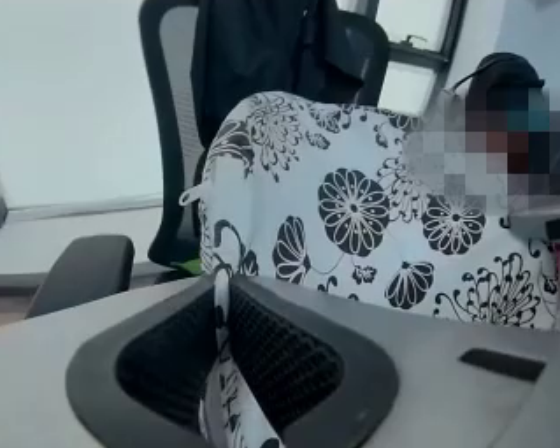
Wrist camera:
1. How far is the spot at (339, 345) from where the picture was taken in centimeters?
8.1cm
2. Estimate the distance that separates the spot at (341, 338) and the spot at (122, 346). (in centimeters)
6.4cm
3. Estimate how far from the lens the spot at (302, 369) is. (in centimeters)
8.9cm
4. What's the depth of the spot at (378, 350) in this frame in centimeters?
8.0cm
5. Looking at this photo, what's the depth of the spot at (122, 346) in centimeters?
6.9cm
